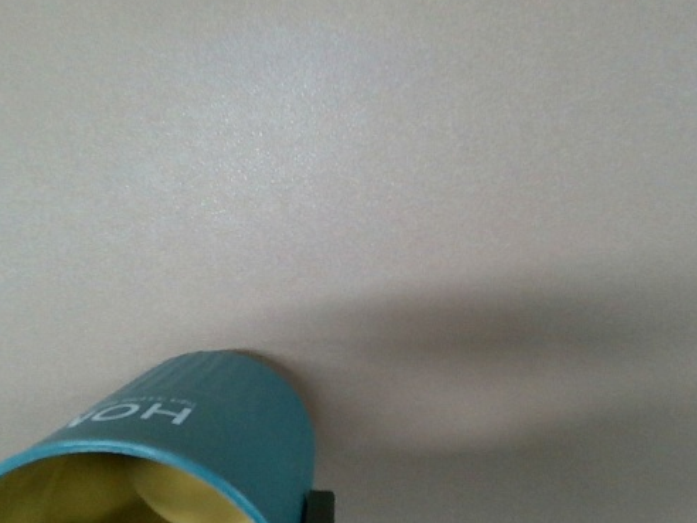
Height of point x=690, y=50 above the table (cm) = 0
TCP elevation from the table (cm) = 5
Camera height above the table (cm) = 20
